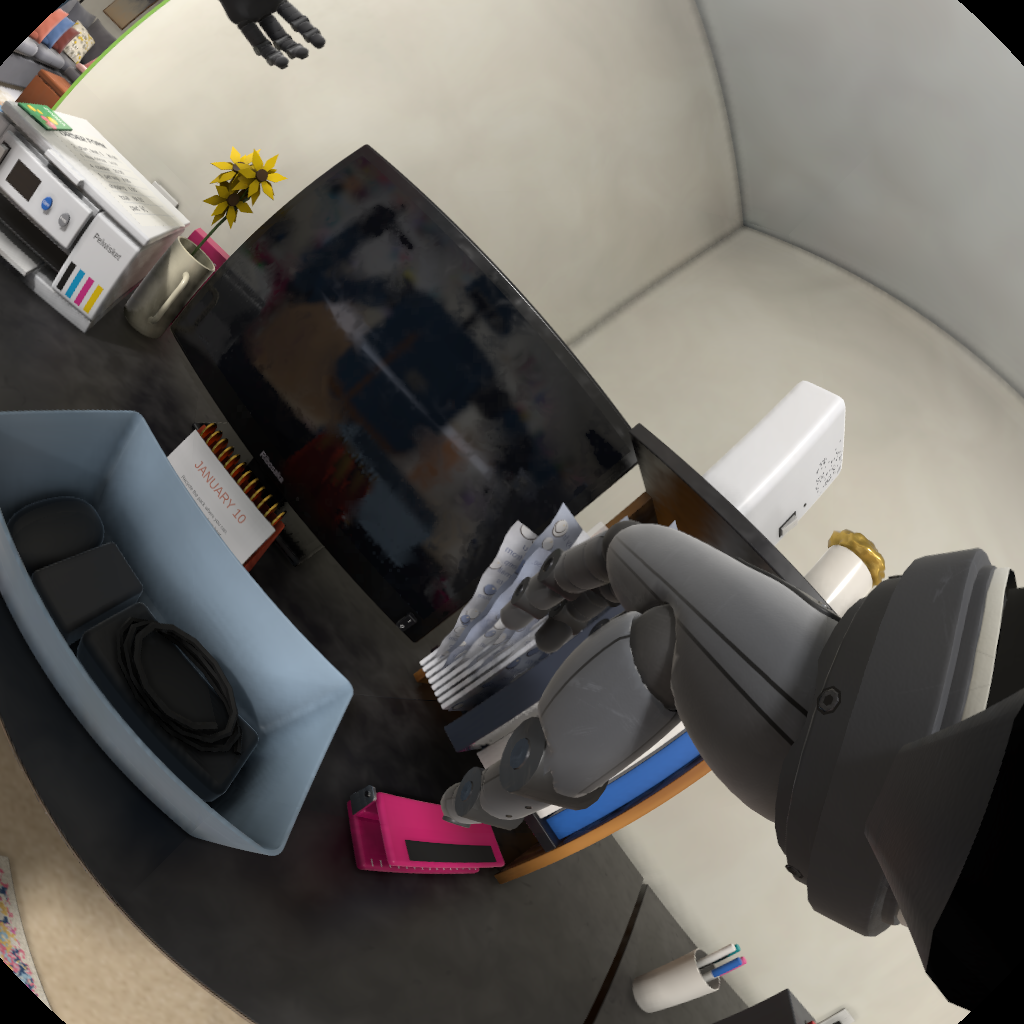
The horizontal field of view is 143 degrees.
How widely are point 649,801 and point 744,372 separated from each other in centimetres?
105.5

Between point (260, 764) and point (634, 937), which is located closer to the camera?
point (260, 764)

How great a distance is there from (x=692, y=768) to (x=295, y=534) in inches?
22.44

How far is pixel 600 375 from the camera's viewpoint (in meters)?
1.157

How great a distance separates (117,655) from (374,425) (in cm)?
40.1

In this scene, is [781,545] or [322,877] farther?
[781,545]

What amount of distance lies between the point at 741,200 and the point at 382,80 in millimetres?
1365

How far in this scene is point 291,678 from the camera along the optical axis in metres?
0.275

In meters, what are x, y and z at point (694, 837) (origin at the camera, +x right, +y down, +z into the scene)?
(0.366, 0.652, 0.579)

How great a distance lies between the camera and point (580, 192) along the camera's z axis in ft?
2.889

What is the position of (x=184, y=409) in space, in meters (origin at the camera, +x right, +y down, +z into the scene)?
(-0.478, -0.150, 0.450)

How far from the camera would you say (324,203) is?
43.4cm

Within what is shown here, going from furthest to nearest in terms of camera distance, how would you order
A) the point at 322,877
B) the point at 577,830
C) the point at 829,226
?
the point at 829,226
the point at 577,830
the point at 322,877

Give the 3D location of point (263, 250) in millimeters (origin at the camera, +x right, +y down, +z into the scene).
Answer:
(-367, -386, 439)

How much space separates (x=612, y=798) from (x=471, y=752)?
24.6 cm

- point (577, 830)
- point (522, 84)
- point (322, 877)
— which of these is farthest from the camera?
point (522, 84)

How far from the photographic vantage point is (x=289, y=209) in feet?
1.412

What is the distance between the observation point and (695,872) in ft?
1.767

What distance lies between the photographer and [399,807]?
281 mm

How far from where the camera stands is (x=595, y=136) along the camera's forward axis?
2.493 feet

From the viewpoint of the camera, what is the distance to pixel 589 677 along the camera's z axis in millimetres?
83

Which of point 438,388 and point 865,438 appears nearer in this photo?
point 438,388

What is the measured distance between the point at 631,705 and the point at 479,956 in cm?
40.8
